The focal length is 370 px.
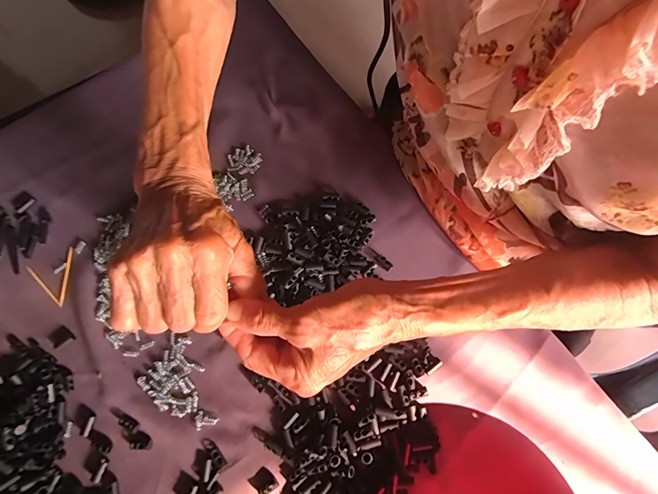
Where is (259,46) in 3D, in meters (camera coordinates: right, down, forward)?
(-0.085, -0.245, 0.448)

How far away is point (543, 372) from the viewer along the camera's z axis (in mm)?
351

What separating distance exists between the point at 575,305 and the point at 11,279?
0.514m

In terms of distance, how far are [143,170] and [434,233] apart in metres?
0.279

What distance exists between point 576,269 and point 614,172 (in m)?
0.087

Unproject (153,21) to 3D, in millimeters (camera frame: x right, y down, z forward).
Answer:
(-130, -167, 270)

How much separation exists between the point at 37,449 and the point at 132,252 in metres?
0.256

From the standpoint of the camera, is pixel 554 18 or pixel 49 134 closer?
pixel 554 18

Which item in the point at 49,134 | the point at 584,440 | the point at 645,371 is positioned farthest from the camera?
the point at 49,134

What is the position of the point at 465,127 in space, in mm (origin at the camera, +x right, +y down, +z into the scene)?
(100, -87, 267)

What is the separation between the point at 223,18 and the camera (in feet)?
0.984

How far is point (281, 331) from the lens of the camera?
8.71 inches

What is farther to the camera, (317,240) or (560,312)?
(317,240)

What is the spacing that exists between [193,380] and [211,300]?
177 millimetres

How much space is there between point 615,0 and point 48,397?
1.601ft

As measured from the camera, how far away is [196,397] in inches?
13.68

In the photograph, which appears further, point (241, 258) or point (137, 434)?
point (137, 434)

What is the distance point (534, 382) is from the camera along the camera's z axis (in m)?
0.348

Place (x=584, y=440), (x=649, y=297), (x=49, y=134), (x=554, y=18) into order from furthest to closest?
(x=49, y=134)
(x=584, y=440)
(x=649, y=297)
(x=554, y=18)

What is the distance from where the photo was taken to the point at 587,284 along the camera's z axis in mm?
247

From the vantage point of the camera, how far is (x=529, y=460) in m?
0.330

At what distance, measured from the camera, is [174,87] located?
0.264m

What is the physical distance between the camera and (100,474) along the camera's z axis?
329 mm
